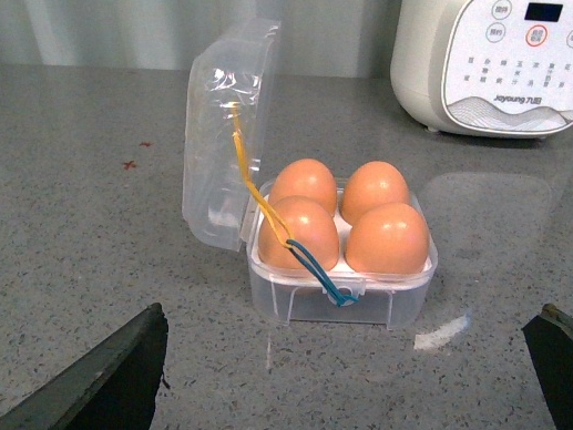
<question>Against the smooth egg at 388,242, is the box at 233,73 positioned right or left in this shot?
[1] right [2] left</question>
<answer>2</answer>
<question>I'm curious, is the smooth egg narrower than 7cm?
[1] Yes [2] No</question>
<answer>1</answer>
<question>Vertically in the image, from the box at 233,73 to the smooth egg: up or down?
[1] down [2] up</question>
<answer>1</answer>
